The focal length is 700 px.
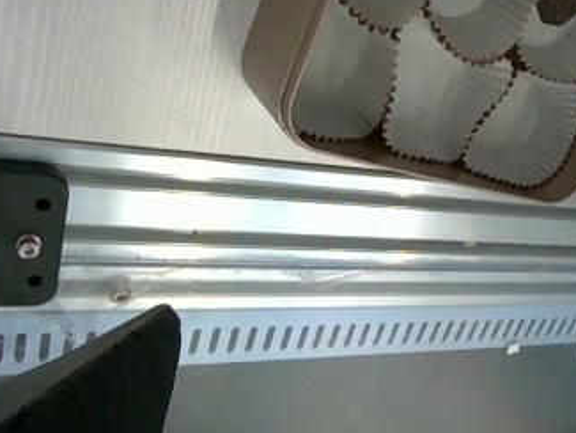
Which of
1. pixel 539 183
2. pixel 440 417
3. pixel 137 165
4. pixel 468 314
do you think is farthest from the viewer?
pixel 440 417

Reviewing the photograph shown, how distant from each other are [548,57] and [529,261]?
0.160 metres

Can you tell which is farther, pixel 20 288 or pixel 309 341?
pixel 309 341

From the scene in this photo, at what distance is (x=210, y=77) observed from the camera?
32.4 cm

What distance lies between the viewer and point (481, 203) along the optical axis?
0.422 metres

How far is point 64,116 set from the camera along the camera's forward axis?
0.312 m

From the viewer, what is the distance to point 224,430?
1.449 feet

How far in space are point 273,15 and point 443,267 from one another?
0.694ft

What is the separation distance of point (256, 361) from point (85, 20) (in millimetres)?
218

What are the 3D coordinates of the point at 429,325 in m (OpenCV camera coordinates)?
(0.096, 0.074, 0.460)

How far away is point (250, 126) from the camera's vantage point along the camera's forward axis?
1.127 ft

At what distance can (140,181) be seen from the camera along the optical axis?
0.339 metres

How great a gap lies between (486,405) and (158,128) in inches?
13.85

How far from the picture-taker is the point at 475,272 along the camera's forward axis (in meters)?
0.449

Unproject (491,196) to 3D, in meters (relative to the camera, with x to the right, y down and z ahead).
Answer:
(0.127, -0.013, 0.422)

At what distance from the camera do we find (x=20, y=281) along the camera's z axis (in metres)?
0.337

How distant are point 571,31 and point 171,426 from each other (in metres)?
0.324

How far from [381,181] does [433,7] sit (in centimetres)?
10.1

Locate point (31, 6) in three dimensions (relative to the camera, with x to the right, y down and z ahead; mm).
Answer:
(-99, -82, 285)

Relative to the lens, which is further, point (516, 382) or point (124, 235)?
point (516, 382)

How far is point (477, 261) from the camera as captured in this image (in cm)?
44.6

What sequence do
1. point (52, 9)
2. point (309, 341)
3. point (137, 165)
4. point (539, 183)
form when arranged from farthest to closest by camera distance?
point (309, 341) → point (539, 183) → point (137, 165) → point (52, 9)

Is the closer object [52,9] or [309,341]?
[52,9]
